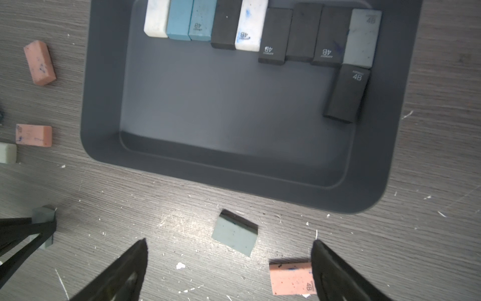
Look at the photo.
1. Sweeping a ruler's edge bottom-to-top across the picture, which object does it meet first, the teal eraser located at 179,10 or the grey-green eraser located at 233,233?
the grey-green eraser
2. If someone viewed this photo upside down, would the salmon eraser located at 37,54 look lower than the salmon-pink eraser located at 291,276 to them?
yes
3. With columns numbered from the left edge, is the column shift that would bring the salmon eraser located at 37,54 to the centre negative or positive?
positive
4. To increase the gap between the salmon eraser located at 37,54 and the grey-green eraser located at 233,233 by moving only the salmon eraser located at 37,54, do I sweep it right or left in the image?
left
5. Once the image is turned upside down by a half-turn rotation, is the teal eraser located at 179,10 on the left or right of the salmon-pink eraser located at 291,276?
right
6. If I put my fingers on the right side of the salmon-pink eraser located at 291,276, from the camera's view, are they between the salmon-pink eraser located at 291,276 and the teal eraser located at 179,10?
no
